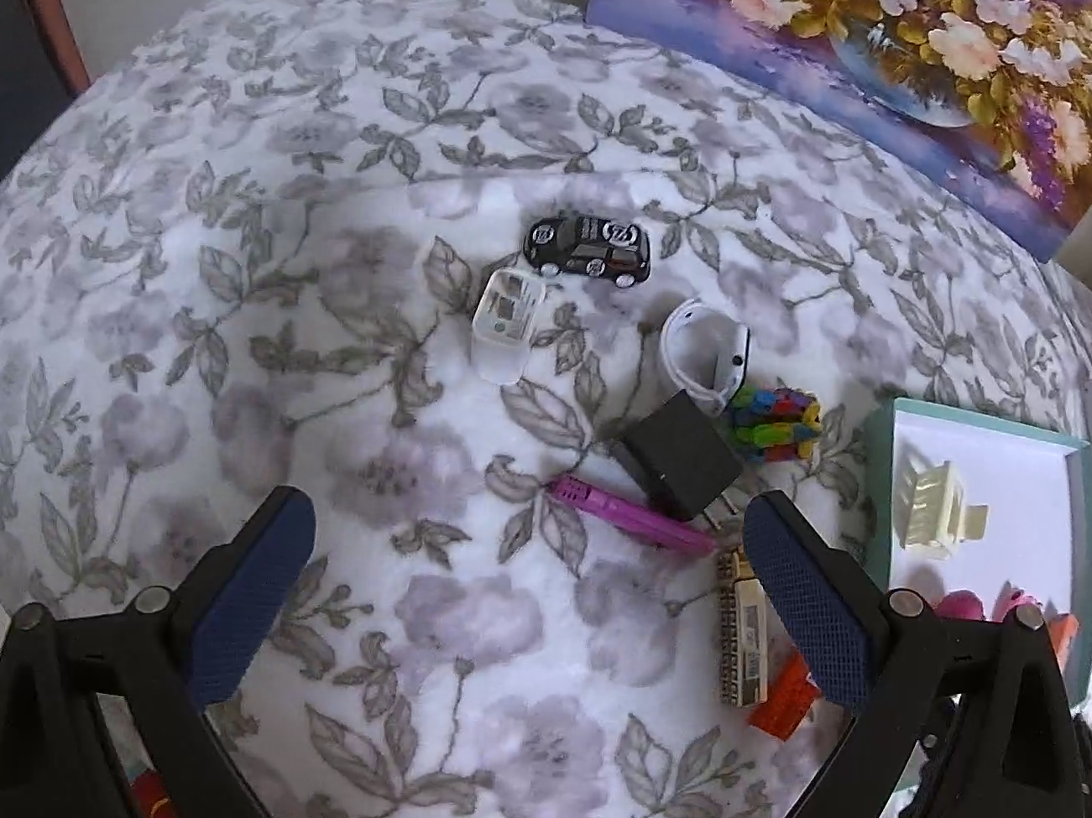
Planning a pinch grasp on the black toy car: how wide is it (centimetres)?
3cm.
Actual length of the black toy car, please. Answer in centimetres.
7cm.
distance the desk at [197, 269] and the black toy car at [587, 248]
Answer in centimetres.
24cm.
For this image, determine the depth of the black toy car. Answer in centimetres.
28cm.
